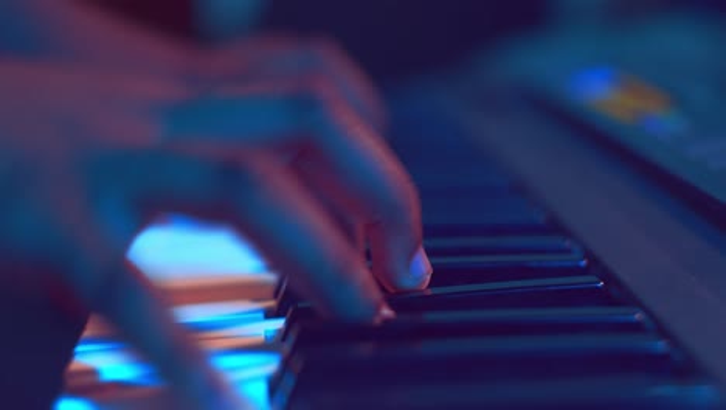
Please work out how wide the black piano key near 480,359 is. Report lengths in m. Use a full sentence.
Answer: The real width of the black piano key near 480,359 is roughly 0.009 metres.
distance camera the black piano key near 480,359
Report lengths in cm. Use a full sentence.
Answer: From where the picture was taken, the black piano key near 480,359 is about 25.5 centimetres away.
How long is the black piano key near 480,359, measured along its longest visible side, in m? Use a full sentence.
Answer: The true length of the black piano key near 480,359, not its pixel size, is 0.085 metres.
